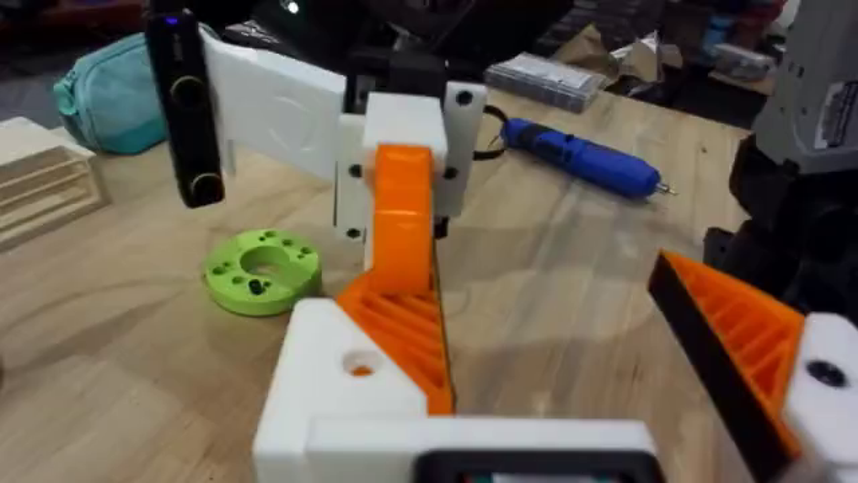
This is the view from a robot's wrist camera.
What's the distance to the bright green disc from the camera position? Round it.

40 centimeters

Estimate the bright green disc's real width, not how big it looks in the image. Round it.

9 centimeters

